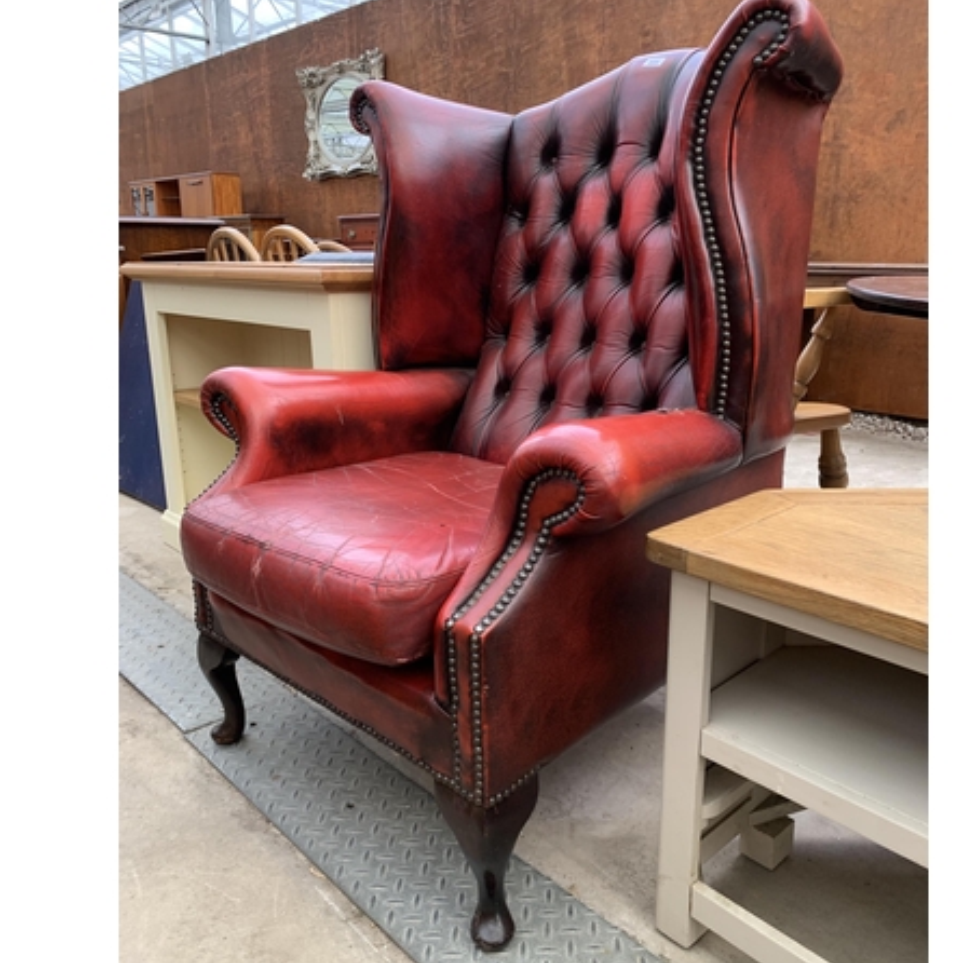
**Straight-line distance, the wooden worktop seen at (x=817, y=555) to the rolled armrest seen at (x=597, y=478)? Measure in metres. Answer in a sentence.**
The distance separating the wooden worktop seen at (x=817, y=555) and the rolled armrest seen at (x=597, y=478) is roughly 0.272 m.

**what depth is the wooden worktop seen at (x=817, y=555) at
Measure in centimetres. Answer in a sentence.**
The wooden worktop seen at (x=817, y=555) sits 135.7 cm from the camera.

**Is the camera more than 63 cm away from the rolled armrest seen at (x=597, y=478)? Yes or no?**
yes

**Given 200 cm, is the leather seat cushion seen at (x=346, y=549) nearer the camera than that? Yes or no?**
yes

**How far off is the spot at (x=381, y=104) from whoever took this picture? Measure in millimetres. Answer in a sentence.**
The camera sees the spot at (x=381, y=104) at a depth of 2079 mm.

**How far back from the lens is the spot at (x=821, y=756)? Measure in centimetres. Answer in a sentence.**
The camera is separated from the spot at (x=821, y=756) by 137.3 cm.

